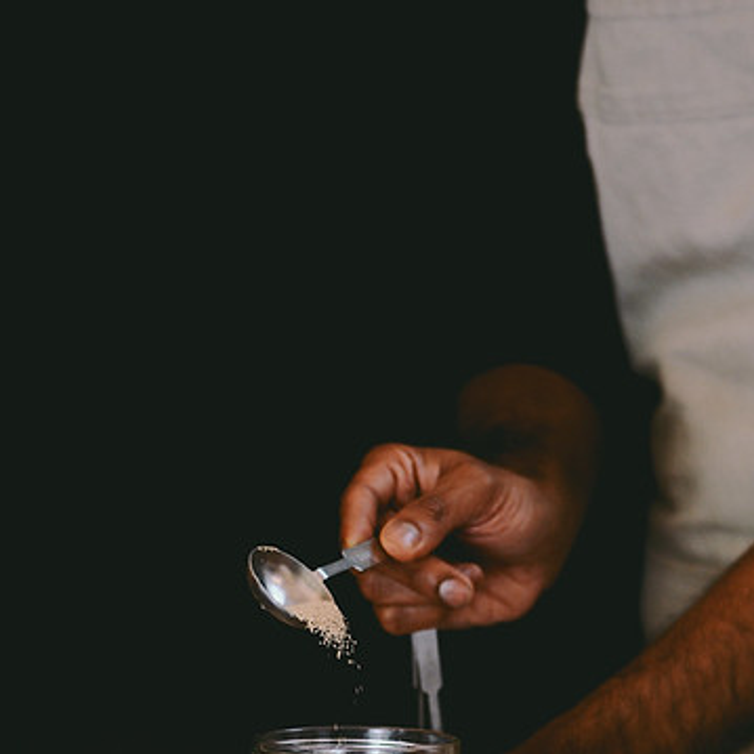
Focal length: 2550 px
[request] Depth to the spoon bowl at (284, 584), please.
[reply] 1.111 meters
